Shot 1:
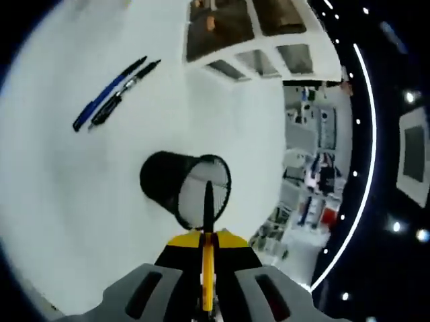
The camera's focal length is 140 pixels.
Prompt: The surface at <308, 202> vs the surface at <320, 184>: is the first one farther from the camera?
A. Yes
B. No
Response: A. Yes

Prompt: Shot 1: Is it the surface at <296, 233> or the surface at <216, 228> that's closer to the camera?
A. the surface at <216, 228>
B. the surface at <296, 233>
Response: A. the surface at <216, 228>

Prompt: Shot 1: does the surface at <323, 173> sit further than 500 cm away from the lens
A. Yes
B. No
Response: B. No

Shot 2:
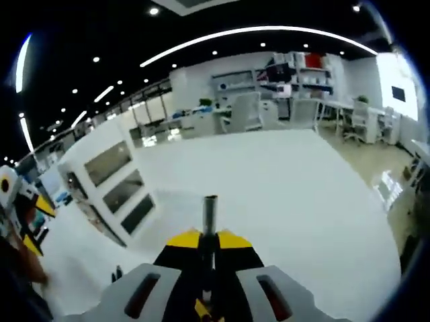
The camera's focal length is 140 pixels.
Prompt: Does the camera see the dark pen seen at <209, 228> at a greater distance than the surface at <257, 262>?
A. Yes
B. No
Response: A. Yes

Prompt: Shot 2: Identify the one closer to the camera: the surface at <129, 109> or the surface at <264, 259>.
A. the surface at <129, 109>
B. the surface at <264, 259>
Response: B. the surface at <264, 259>

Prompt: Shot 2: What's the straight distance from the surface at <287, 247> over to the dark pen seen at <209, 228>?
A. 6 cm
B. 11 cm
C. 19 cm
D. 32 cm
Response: C. 19 cm

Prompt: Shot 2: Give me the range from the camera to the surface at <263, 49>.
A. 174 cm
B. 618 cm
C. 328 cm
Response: C. 328 cm

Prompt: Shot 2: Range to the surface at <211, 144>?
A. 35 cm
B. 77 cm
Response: B. 77 cm

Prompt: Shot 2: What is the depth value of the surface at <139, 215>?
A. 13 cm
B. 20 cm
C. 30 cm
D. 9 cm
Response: C. 30 cm

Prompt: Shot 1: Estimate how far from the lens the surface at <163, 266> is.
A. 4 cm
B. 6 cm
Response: B. 6 cm

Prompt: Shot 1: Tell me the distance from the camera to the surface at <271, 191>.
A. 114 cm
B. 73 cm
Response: B. 73 cm

